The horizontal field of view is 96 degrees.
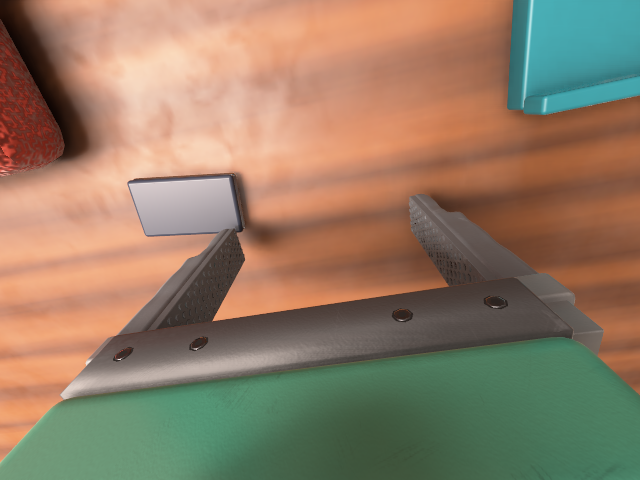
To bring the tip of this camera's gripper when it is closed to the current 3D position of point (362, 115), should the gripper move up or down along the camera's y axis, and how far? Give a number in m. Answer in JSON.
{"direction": "up", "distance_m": 0.068}

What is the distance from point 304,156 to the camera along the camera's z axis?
0.185 metres

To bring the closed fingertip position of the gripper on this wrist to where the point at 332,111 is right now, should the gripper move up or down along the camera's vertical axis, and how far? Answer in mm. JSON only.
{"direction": "up", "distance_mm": 70}

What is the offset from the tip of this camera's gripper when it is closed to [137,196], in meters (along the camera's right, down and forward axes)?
(-0.121, -0.022, 0.003)

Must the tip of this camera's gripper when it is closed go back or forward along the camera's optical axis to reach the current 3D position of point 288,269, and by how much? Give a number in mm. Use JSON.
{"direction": "forward", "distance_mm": 35}

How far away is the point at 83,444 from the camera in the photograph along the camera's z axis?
52mm

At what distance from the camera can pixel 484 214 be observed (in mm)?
197

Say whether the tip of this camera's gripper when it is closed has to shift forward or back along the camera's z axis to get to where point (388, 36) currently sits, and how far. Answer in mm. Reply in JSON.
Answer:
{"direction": "back", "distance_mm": 29}

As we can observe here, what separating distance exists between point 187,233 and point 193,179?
0.039m

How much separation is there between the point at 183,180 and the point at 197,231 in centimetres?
3.5

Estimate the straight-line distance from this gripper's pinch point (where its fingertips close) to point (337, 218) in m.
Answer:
0.021

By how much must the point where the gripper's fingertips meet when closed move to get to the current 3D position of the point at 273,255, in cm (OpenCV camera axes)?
(-3.7, 1.8, 3.0)

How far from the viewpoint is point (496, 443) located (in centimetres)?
4.0

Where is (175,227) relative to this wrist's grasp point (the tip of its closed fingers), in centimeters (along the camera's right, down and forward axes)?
(-10.1, -0.2, 1.1)

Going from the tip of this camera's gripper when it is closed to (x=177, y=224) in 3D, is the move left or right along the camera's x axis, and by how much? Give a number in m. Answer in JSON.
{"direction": "left", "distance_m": 0.099}

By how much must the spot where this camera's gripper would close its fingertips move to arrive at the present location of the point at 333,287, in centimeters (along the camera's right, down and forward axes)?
(0.9, 4.4, 4.0)

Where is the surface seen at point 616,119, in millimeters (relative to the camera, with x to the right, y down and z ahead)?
(175, -71, 170)

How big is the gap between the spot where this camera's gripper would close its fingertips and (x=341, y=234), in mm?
25

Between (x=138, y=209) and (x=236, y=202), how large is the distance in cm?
6.7

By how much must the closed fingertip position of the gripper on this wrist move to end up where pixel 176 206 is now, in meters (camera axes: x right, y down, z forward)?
(-0.097, -0.015, 0.005)
